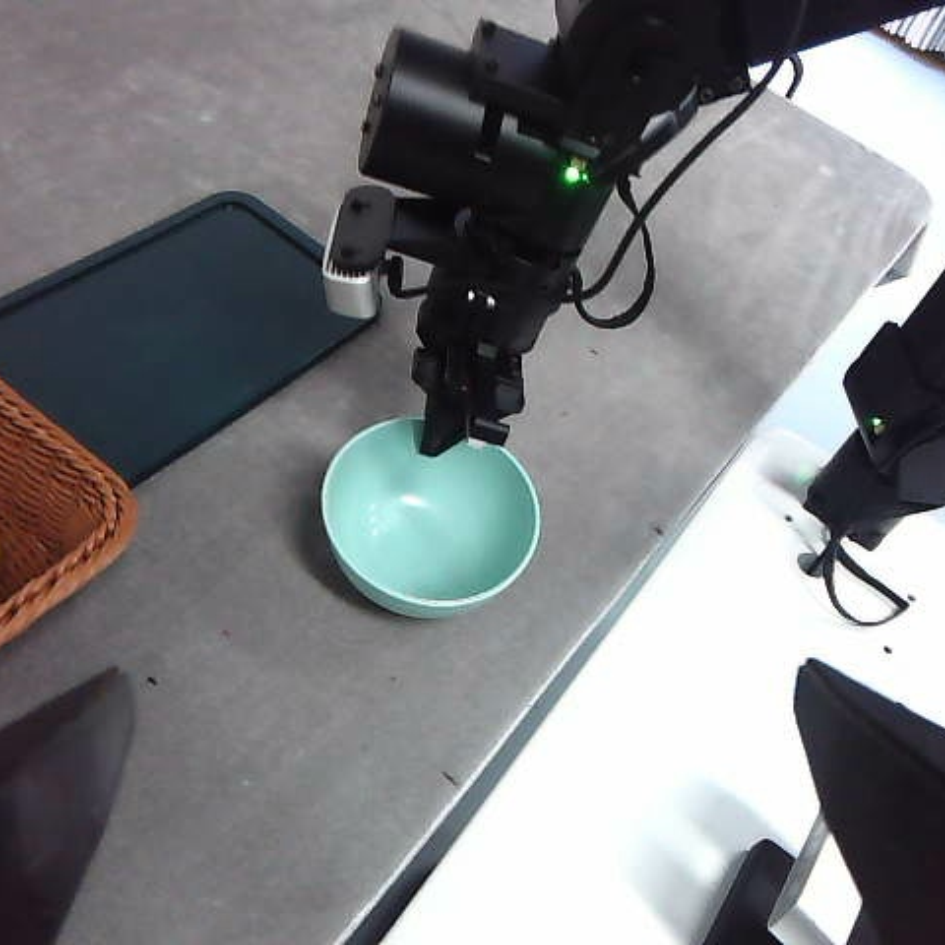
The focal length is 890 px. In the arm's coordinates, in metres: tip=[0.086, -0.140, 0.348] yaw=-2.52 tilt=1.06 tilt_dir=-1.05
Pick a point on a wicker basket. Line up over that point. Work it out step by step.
Wicker basket: at (10, 443)
Where the gripper would land: below the picture
Error right in the picture ≈ -0.192 m
Error up in the picture ≈ 0.251 m
Picture right, in the arm's axes = (cos(yaw), sin(yaw)) = (cos(-2.52), sin(-2.52)) = (-0.813, -0.582)
Picture up, in the arm's axes = (-sin(yaw), cos(yaw)) = (0.582, -0.813)
Move = error right · picture right + error up · picture up = -0.192 · (-0.813, -0.582) + 0.251 · (0.582, -0.813) = (0.302, -0.092) m
Target = tip + move = (0.086, -0.140) + (0.302, -0.092) = (0.388, -0.232) m
Distance to move = √(0.302² + (-0.092)²) = 0.316 m
Lined up to begin with (within 0.02 m)? 0.316 ≥ 0.02, so no
